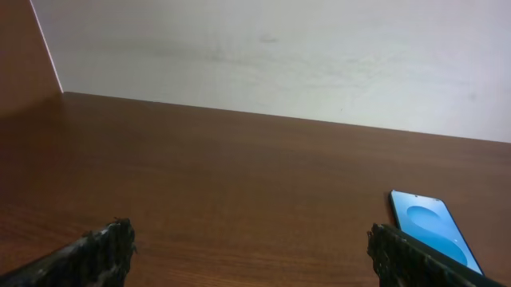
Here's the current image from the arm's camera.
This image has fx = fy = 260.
Query: How far is the phone at pixel (425,220) from the end of the gripper fingers? Tell me briefly.
Result: About 343 mm from the phone at pixel (425,220).
